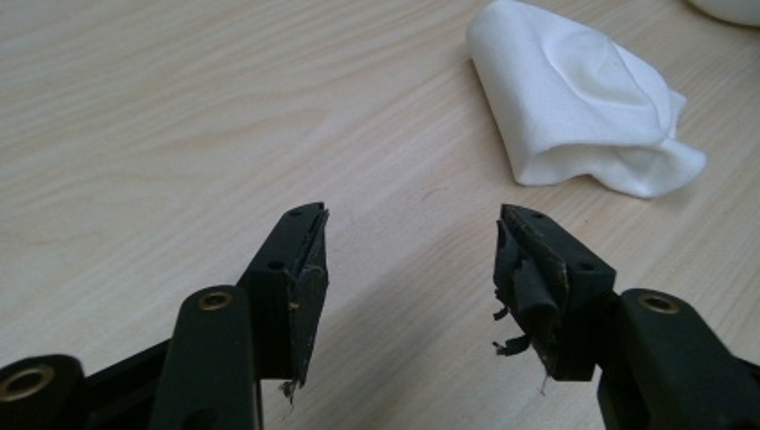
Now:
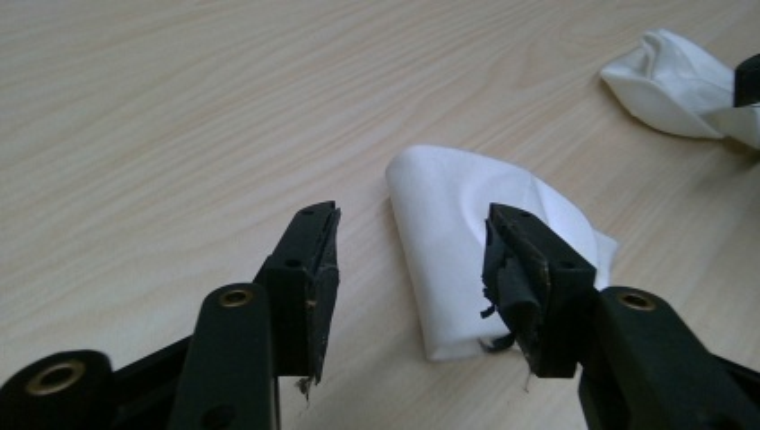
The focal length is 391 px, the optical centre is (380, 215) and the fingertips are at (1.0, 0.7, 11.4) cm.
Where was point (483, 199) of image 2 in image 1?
[564, 47]
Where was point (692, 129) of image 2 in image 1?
[756, 15]
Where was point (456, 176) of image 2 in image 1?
[539, 26]
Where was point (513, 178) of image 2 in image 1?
[591, 36]
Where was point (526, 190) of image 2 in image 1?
[605, 50]
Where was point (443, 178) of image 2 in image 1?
[528, 26]
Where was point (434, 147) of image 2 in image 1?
[516, 3]
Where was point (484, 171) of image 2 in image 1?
[564, 27]
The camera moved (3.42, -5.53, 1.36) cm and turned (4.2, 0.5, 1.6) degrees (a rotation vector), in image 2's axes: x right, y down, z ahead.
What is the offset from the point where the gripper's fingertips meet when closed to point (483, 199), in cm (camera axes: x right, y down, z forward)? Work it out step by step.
Match in image 1: (564, 47)
Lens distortion: small
Without the rotation = (564, 47) rotated by (-4.2, -0.5, -1.6) degrees = (550, 76)
Shift in y = 76 - 199 = -123 px
Pixels from centre = 76 - 215 = -139 px
Depth = (focal length * move down - pixels from centre * move ahead) / shift = (391 * (-5.53) - (-139) * 1.36) / (-123) = (-2162.23 - (-189.04)) / (-123) = -1973.19 / (-123) = 16.0 cm
Right of the camera = (x - centre x) * depth / focal length = (483 - 380) * 16.0 / 391 = 4.2 cm
Down from the camera = (y - centre y) * depth / focal length = (199 - 215) * 16.0 / 391 = -0.7 cm
Offset = (right, down, depth) - fingertips = (4.2, -0.7, 16.0) - (1.0, 0.7, 11.4) = (3.2, -1.4, 4.6) cm
If I closed now, would that point be between the fingertips? no
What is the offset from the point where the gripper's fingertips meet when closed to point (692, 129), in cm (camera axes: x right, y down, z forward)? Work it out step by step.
Match in image 1: (756, 15)
Lens distortion: small
Without the rotation = (756, 15) rotated by (-4.2, -0.5, -1.6) degrees = (732, 42)
Shift in y = 42 - 129 = -87 px
Pixels from centre = 42 - 215 = -173 px
Depth = (focal length * move down - pixels from centre * move ahead) / shift = (391 * (-5.53) - (-173) * 1.36) / (-87) = (-2162.23 - (-235.28)) / (-87) = -1926.95 / (-87) = 22.1 cm
Right of the camera: about 17.9 cm
Down from the camera: about -4.9 cm
Offset = (right, down, depth) - fingertips = (17.9, -4.9, 22.1) - (1.0, 0.7, 11.4) = (16.9, -5.6, 10.7) cm
If I closed now, would that point be between the fingertips? no
